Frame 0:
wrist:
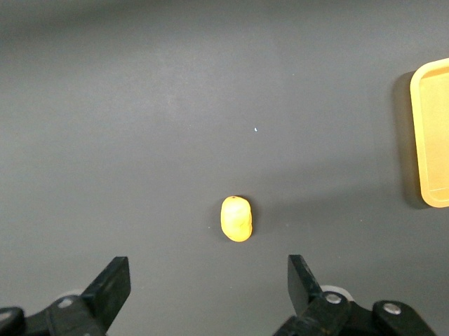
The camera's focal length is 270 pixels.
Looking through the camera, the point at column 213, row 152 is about 53.4 cm away.
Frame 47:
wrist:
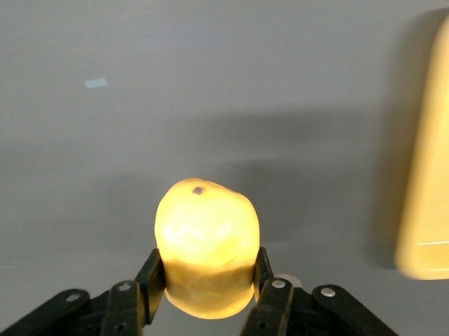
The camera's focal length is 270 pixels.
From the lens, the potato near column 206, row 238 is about 12.7 cm away.
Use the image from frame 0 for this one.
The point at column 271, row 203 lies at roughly 55.0 cm from the camera.
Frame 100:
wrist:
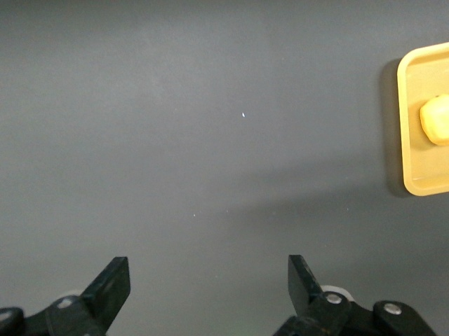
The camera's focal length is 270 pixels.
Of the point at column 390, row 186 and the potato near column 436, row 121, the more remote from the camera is the point at column 390, row 186.
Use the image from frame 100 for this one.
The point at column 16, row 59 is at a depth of 48.7 cm.
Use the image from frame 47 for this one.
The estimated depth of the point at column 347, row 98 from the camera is 23.9 cm.
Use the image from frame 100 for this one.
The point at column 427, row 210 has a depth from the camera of 54.7 cm.
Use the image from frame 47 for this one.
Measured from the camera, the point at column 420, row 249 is 29.6 cm away.
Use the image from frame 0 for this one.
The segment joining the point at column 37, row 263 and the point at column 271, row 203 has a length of 53.9 cm.
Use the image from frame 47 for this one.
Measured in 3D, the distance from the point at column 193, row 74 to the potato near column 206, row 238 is 14.8 cm.
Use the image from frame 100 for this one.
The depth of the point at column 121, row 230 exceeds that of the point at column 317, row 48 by 8.3 cm.
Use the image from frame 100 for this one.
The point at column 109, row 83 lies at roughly 49.6 cm from the camera.
